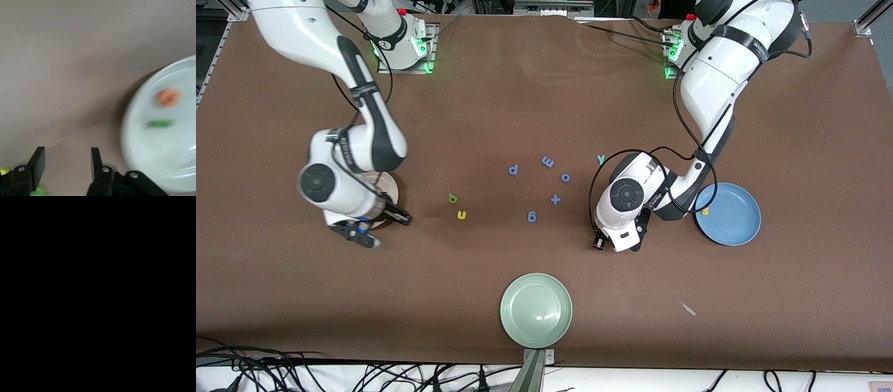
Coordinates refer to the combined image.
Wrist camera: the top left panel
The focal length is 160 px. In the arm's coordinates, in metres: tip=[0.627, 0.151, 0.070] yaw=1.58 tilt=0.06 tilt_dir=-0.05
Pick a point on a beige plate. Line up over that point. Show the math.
Beige plate: at (192, 163)
Spot straight below the gripper: (71, 129)
Error right in the picture ~ 0.190 m
Error up in the picture ~ -0.060 m
Picture right, in the arm's axes = (cos(yaw), sin(yaw)) = (cos(1.58), sin(1.58)) = (-0.009, 1.000)
Picture up, in the arm's axes = (-sin(yaw), cos(yaw)) = (-1.000, -0.009)
Move = error right * picture right + error up * picture up = 0.190 * (-0.009, 1.000) + (-0.060) * (-1.000, -0.009) = (0.058, 0.191) m
Goal = tip + move = (0.627, 0.151) + (0.058, 0.191) = (0.685, 0.342) m
Length of the move = sqrt(0.058**2 + 0.191**2) = 0.200 m
Lined up before the move (within 0.02 m)? 0.200 >= 0.02, so no
